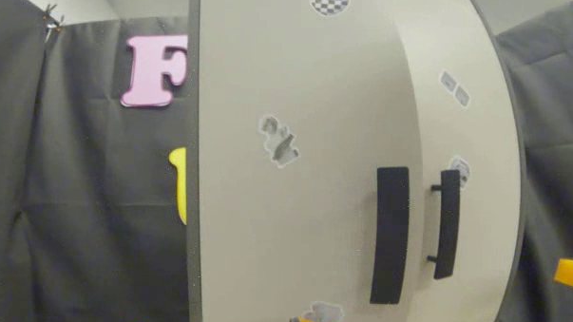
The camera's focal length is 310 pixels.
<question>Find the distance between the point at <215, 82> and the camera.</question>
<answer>The depth of the point at <215, 82> is 38.8 centimeters.</answer>
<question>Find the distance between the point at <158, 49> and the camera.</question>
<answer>The depth of the point at <158, 49> is 107.0 centimeters.</answer>
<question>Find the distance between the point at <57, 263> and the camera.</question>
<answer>The depth of the point at <57, 263> is 79.9 centimeters.</answer>
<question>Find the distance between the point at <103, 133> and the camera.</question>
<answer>The depth of the point at <103, 133> is 95.4 centimeters.</answer>
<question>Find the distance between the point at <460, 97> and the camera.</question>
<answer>The depth of the point at <460, 97> is 45.1 centimeters.</answer>
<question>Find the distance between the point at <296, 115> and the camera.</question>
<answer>The depth of the point at <296, 115> is 39.3 centimeters.</answer>
